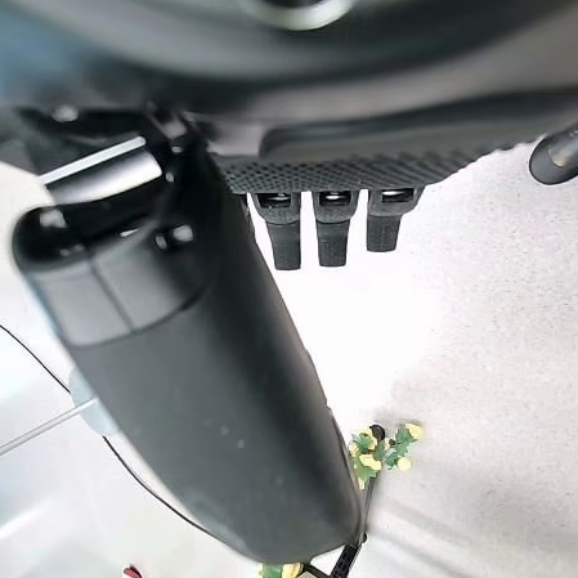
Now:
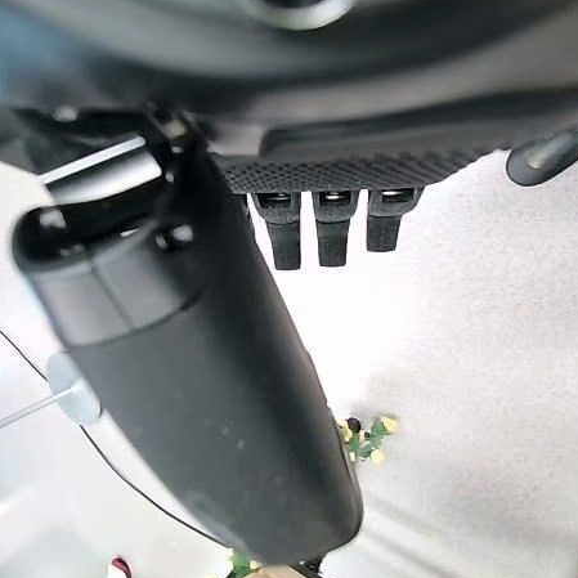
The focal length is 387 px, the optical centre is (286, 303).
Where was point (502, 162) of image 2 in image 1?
[524, 161]
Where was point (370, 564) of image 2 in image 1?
[398, 573]
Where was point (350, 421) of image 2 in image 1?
[374, 428]
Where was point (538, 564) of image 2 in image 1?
[574, 572]
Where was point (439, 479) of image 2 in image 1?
[468, 486]
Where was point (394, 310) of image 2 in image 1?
[416, 315]
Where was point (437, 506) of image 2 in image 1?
[466, 514]
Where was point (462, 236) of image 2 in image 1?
[485, 237]
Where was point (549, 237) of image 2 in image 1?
[576, 236]
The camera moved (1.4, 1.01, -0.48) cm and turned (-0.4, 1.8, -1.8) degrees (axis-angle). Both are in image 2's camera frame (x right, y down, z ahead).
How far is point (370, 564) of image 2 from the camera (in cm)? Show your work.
Match in image 1: (398, 573)
Lens distortion: small
With the camera's turn undone = (398, 573) rotated by (0.4, -1.8, 1.8) degrees = (376, 570)
Parallax in x = 376 - 370 = 6 px, too small to triangulate
Estimated depth ≈ 86.4 cm
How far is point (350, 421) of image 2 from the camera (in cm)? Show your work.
Match in image 1: (374, 428)
Lens distortion: small
With the camera's turn undone = (374, 428) rotated by (0.4, -1.8, 1.8) degrees = (357, 427)
Parallax in x = 357 - 350 = 7 px, too small to triangulate
Estimated depth ≈ 78.2 cm
